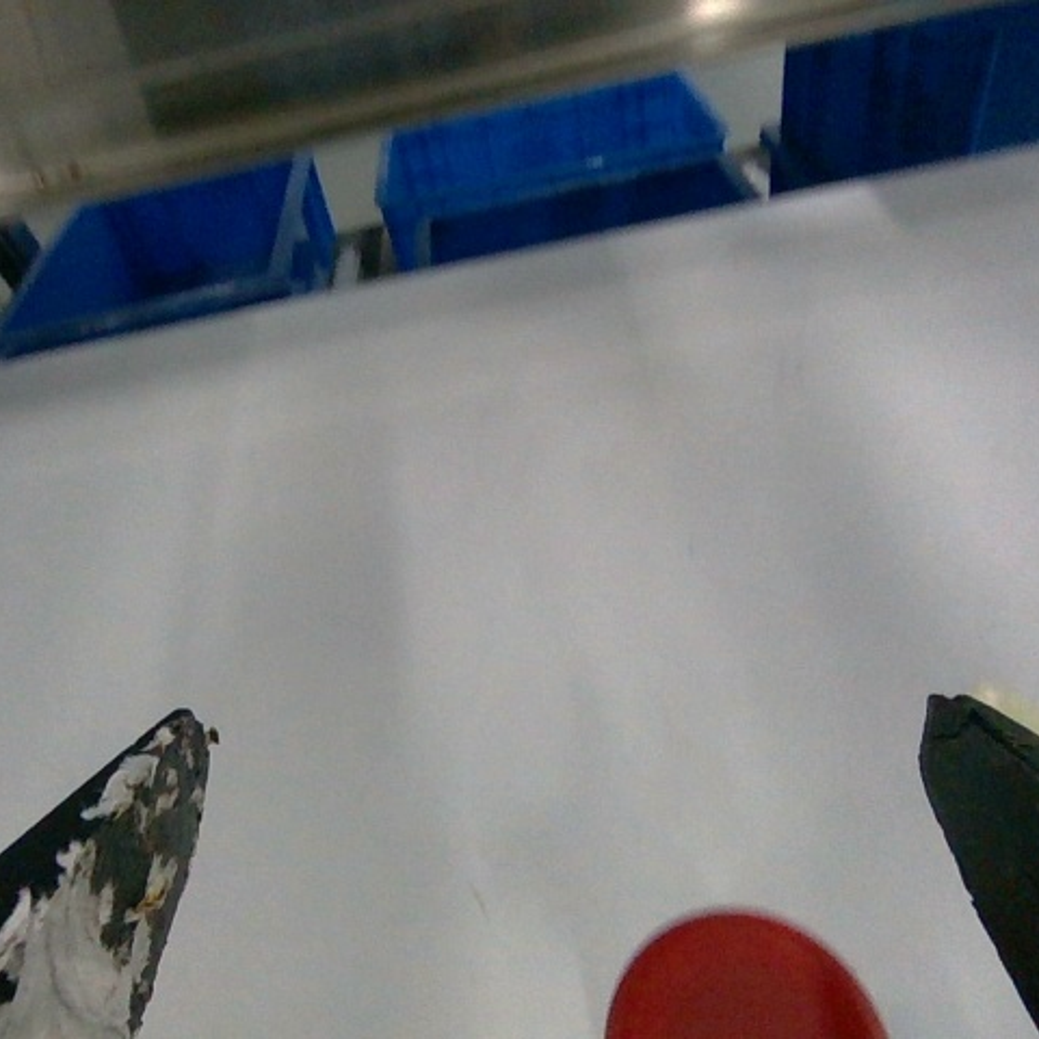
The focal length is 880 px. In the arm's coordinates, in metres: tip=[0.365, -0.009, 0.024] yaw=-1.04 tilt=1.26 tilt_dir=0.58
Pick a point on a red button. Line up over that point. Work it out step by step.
Red button: at (700, 985)
Where the gripper would land: (637, 1004)
Error right in the image ≈ 0.011 m
Error up in the image ≈ -0.018 m (as if seen from straight overhead; perspective puts the point's pixel above the landing spot)
Image right, in the arm's axes = (cos(yaw), sin(yaw)) = (cos(-1.04), sin(-1.04)) = (0.506, -0.862)
Image up, in the arm's axes = (-sin(yaw), cos(yaw)) = (0.862, 0.506)
Move = error right * image right + error up * image up = 0.011 * (0.506, -0.862) + (-0.018) * (0.862, 0.506) = (-0.010, -0.019) m
Goal = tip + move = (0.365, -0.009) + (-0.010, -0.019) = (0.355, -0.028) m
Distance to move = sqrt((-0.010)^2 + (-0.019)^2) = 0.021 m
Already lined up (within 0.02 m)? 0.021 >= 0.02, so no
